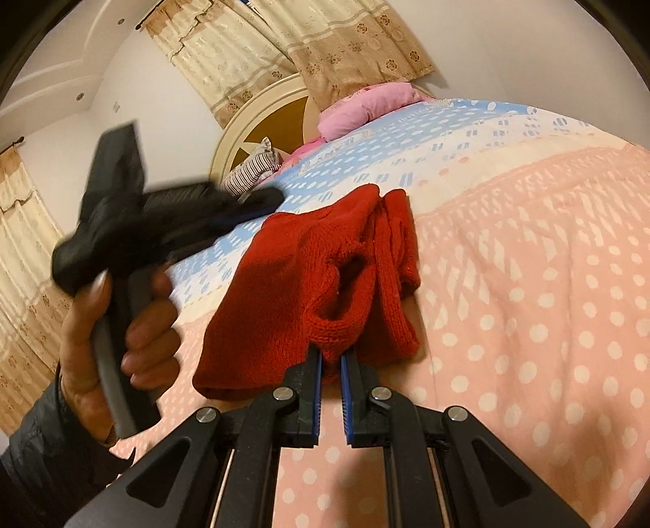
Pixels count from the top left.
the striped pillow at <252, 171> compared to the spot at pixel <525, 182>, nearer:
the spot at pixel <525, 182>
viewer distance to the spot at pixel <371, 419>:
0.07m
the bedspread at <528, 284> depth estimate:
0.11m
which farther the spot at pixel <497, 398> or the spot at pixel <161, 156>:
the spot at pixel <161, 156>
